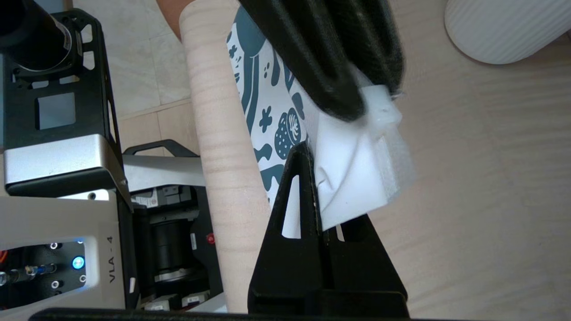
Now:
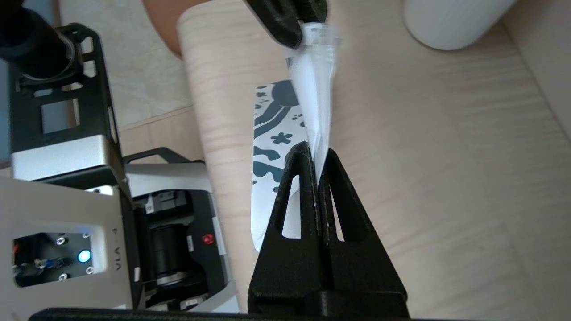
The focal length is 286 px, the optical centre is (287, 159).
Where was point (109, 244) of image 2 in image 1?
[101, 255]
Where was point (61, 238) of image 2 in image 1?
[55, 243]
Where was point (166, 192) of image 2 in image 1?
[170, 187]
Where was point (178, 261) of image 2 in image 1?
[181, 258]
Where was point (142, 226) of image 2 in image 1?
[142, 228]
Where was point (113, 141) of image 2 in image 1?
[111, 140]
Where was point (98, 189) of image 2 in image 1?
[94, 193]
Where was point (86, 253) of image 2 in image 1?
[80, 260]
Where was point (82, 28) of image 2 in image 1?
[81, 15]
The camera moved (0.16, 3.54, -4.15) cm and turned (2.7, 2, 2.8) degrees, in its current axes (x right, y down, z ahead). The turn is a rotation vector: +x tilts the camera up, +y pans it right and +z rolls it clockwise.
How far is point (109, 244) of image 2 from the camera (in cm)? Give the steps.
Same point in image 1: (101, 255)
Lens distortion: small
Without the rotation = (101, 255) rotated by (-2.7, -2, -2.8) degrees = (88, 282)
Shift in y = 282 − 244 = 38 px
Pixels from centre = 282 − 159 = 123 px
Depth = (focal length × move down − pixels from centre × move ahead) / shift = (286 × 3.54 − 123 × (-4.15)) / 38 = (1012.44 − (-510.45)) / 38 = 1522.89 / 38 = 40.1 cm
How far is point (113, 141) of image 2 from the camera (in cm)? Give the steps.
Same point in image 1: (111, 140)
Lens distortion: small
Without the rotation = (111, 140) rotated by (-2.7, -2, -2.8) degrees = (97, 162)
Shift in y = 162 − 141 = 21 px
Pixels from centre = 162 − 159 = 3 px
Depth = (focal length × move down − pixels from centre × move ahead) / shift = (286 × 3.54 − 3 × (-4.15)) / 21 = (1012.44 − (-12.45)) / 21 = 1024.89 / 21 = 48.8 cm
